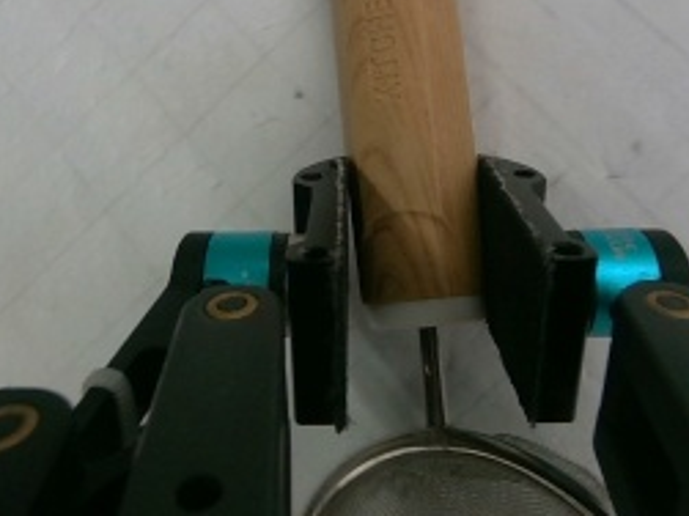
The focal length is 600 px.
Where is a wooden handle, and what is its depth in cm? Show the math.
Position in the image: (396, 28)
Endpoints: (341, 83), (461, 70)
Size in pixels = √((461 - 341)² + (83 - 70)²) = 121 px
Physical size ≈ 1.9 cm
Distance from the camera = focal length × physical size / size in pixels = 600 × 1.9 / 121 = 9.4 cm
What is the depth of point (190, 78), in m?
0.128
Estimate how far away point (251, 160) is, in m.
0.123
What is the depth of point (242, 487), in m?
0.046
